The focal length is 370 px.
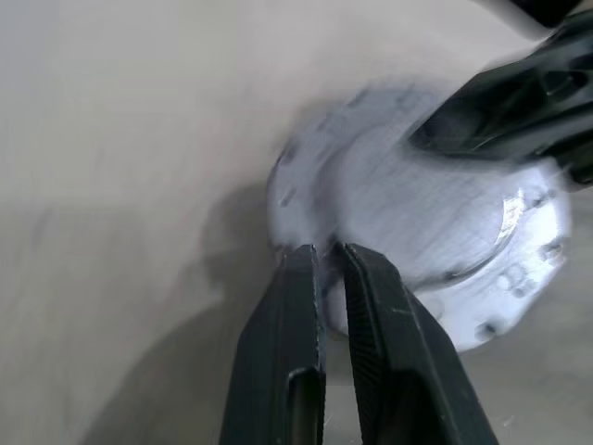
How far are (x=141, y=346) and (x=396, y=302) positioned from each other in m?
0.08

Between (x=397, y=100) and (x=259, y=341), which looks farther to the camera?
(x=397, y=100)

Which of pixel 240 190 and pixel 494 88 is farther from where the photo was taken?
pixel 240 190

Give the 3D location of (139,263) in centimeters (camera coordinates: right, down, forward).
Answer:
(-5.5, 1.5, 12.9)

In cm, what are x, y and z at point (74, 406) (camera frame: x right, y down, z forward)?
(-6.0, 5.1, 9.8)

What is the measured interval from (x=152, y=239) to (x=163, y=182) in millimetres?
30

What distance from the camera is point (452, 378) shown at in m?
0.06

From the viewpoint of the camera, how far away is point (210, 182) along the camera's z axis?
6.16 inches

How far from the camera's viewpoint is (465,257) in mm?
103

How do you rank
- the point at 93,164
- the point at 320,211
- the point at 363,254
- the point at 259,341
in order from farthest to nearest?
the point at 93,164 → the point at 320,211 → the point at 363,254 → the point at 259,341

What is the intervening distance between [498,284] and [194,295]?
0.10 m

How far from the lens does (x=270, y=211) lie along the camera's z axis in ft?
0.38

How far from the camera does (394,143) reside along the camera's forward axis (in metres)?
0.12

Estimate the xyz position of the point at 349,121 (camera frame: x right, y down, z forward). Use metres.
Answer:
(0.020, -0.036, 0.129)

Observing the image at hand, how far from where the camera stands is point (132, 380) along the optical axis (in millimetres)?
105

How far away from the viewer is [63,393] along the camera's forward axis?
100mm

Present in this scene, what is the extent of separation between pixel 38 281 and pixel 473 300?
0.14 m

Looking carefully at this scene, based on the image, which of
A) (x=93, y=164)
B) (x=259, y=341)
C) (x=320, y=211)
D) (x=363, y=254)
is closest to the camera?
(x=259, y=341)

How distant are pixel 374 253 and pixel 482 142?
0.196ft

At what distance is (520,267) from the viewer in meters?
0.10

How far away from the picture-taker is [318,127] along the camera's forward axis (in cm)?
13.0

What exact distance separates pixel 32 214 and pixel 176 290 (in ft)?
0.21

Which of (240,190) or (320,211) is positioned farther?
(240,190)
